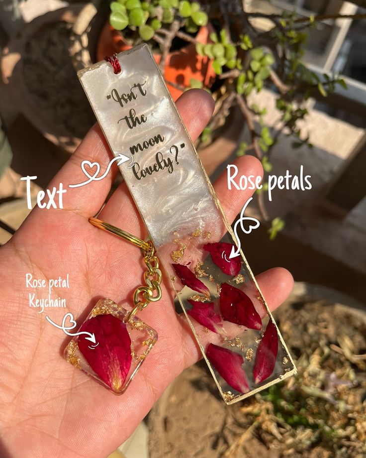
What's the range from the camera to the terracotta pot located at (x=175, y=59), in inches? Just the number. 33.0
